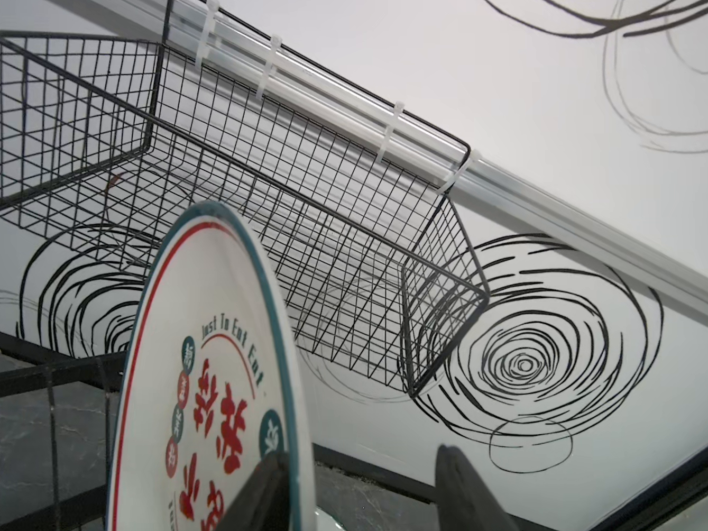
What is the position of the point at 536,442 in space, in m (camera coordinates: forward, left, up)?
(0.510, -0.266, -0.240)

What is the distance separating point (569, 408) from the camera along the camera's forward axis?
478mm

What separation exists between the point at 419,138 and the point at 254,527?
0.284 m

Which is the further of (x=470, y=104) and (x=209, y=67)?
(x=470, y=104)

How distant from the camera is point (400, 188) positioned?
0.329 metres

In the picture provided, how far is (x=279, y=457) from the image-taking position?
3.47 inches

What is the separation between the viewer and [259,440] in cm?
11.3

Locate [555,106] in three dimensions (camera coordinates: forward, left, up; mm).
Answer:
(310, -180, 132)

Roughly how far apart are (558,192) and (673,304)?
20.3 cm

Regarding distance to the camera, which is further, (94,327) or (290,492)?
(94,327)

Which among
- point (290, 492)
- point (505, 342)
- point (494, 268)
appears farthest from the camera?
point (505, 342)

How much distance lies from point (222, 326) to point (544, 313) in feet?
1.287

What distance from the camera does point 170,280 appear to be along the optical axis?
179 millimetres

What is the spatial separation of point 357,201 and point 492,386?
306mm

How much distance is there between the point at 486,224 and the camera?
0.371 m

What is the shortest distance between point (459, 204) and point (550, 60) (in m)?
0.136

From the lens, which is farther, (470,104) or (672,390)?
(672,390)

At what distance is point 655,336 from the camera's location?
0.415m

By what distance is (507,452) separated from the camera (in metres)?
0.524

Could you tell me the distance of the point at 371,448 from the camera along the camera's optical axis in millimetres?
536

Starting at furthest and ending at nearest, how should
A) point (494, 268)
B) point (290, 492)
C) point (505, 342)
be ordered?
point (505, 342) → point (494, 268) → point (290, 492)

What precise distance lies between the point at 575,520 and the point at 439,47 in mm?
695

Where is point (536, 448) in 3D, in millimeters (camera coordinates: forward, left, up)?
(516, -269, -250)
